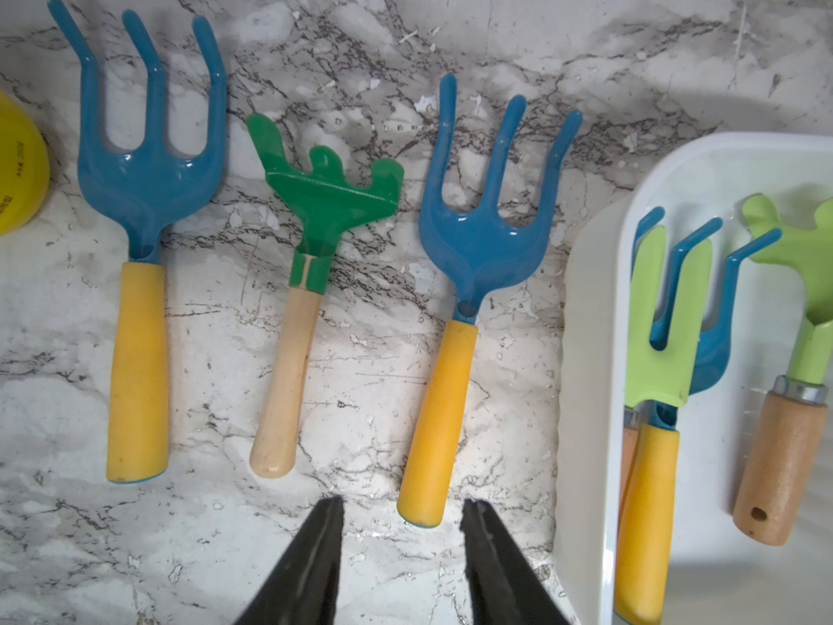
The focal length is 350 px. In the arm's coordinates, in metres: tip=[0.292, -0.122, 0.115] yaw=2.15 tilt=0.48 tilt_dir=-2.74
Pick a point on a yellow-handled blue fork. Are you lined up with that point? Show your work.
Yellow-handled blue fork: pixel (470, 282)
Where the gripper would land: (383, 411)
Offset right in the picture ≈ 0.046 m
Offset up in the picture ≈ 0.068 m
Picture right, in the arm's axes = (cos(yaw), sin(yaw)) = (cos(2.15), sin(2.15)) = (-0.547, 0.837)
Picture up, in the arm's axes = (-sin(yaw), cos(yaw)) = (-0.837, -0.547)
Move = offset right * picture right + offset up * picture up = 0.046 * (-0.547, 0.837) + 0.068 * (-0.837, -0.547) = (-0.082, 0.001) m
Goal = tip + move = (0.292, -0.122) + (-0.082, 0.001) = (0.210, -0.121) m
Length of the move = sqrt((-0.082)^2 + 0.001^2) = 0.082 m
Lined up (within 0.02 m)? 0.082 >= 0.02, so no
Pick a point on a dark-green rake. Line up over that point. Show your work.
Dark-green rake: pixel (314, 216)
Where the gripper would land: (383, 411)
Offset right in the picture ≈ -0.037 m
Offset up in the picture ≈ 0.101 m
Picture right, in the arm's axes = (cos(yaw), sin(yaw)) = (cos(2.15), sin(2.15)) = (-0.547, 0.837)
Picture up, in the arm's axes = (-sin(yaw), cos(yaw)) = (-0.837, -0.547)
Move = offset right * picture right + offset up * picture up = -0.037 * (-0.547, 0.837) + 0.101 * (-0.837, -0.547) = (-0.064, -0.086) m
Goal = tip + move = (0.292, -0.122) + (-0.064, -0.086) = (0.228, -0.208) m
Length of the move = sqrt((-0.064)^2 + (-0.086)^2) = 0.107 m
Lined up before the move (within 0.02 m)? 0.107 >= 0.02, so no
